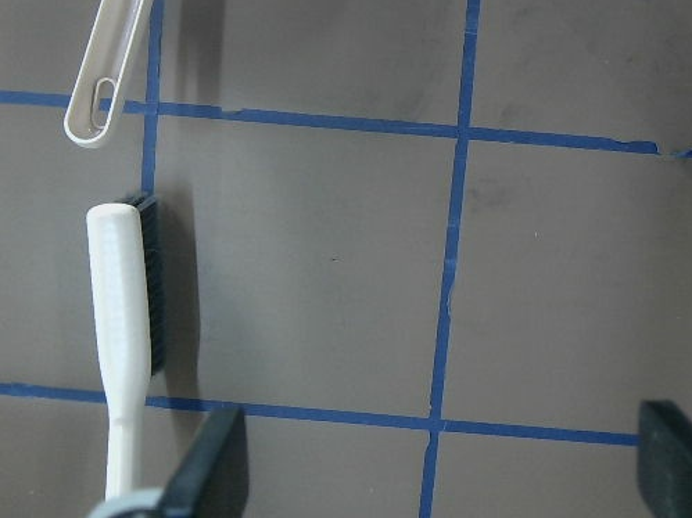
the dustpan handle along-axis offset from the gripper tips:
28.1cm
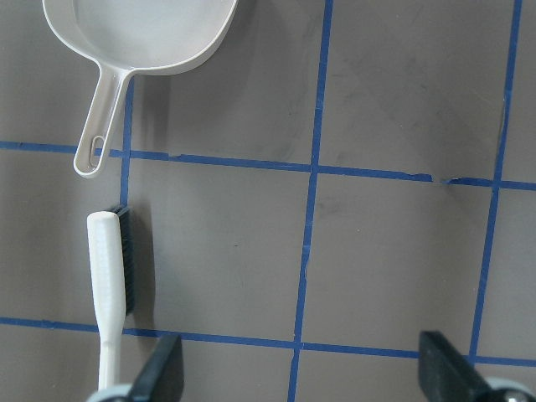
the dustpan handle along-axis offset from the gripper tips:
28.7cm
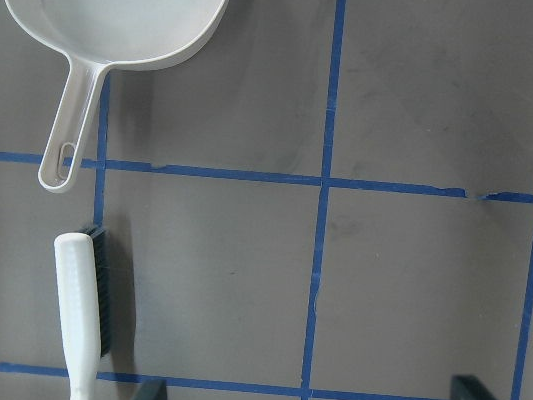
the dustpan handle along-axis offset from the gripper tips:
29.5cm
